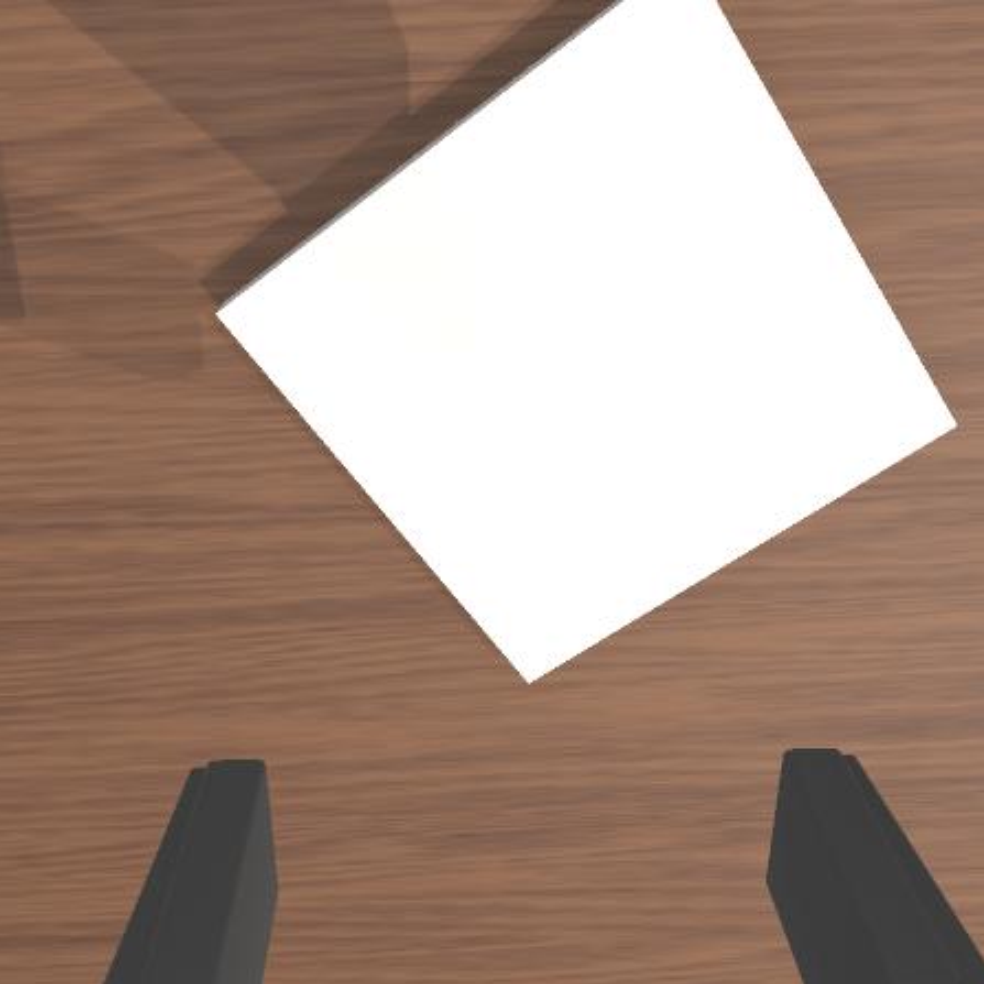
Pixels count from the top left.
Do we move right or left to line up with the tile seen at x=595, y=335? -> right
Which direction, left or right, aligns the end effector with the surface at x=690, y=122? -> right
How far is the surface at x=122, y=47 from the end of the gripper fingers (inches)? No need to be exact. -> 6 inches
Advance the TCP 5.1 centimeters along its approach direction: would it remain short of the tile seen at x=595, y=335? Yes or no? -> yes
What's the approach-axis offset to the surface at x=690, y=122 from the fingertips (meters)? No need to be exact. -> 0.10 meters
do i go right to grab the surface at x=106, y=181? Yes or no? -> no
